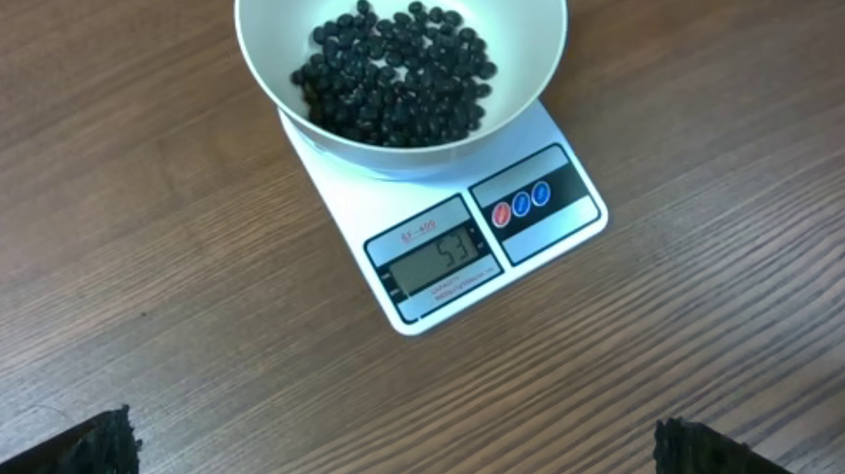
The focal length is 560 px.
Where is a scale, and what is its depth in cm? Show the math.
Location: (456, 230)
Endpoints: (341, 230), (549, 117)
Size in pixels = sqrt((549 - 341)^2 + (230 - 117)^2) = 237 px
True size: about 14.9 cm
Distance from the camera = focal length * true size / size in pixels = 560 * 14.9 / 237 = 35.2 cm
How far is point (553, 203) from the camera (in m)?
0.344
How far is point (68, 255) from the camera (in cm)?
34.1
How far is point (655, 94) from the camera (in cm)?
39.0
